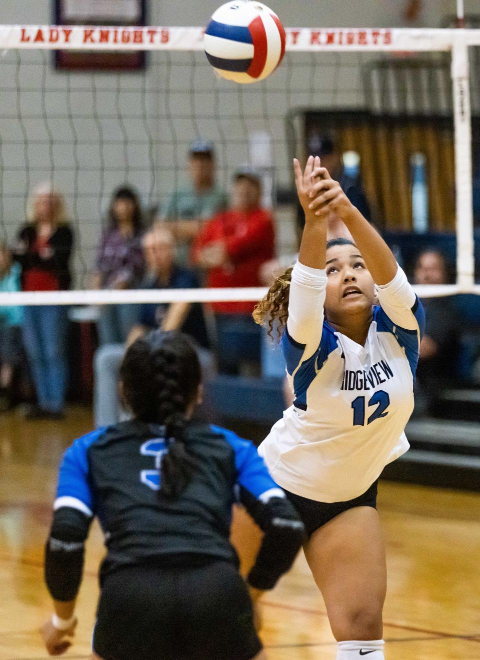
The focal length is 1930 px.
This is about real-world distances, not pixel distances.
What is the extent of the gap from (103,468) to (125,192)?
34.7 ft

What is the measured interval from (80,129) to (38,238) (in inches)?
157

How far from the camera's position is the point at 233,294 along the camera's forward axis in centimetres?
952

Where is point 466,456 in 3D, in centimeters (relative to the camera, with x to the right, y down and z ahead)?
(143, 80, 1214)

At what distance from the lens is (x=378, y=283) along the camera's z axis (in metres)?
5.06

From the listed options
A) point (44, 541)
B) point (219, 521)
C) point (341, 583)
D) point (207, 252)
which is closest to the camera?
point (219, 521)

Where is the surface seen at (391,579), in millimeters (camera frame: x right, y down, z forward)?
(684, 1128, 8711)

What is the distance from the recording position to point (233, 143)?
19835mm

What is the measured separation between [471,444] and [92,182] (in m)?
9.04

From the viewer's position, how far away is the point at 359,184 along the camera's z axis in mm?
11724

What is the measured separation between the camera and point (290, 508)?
14.9 feet

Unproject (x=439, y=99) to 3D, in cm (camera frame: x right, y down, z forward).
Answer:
(205, -236, 1980)

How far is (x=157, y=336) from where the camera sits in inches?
191

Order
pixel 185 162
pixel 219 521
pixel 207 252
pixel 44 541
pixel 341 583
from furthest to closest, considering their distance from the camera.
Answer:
pixel 185 162 > pixel 207 252 > pixel 44 541 > pixel 341 583 > pixel 219 521

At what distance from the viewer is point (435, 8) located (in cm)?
2020

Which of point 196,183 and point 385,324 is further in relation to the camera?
point 196,183

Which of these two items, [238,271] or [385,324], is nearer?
[385,324]

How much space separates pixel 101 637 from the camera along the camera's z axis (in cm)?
425

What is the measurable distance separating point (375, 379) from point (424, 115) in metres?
12.7

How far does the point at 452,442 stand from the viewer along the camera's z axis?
1225 cm

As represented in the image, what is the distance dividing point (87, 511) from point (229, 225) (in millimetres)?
9493

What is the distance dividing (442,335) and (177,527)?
8.99 m

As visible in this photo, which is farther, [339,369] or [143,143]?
[143,143]
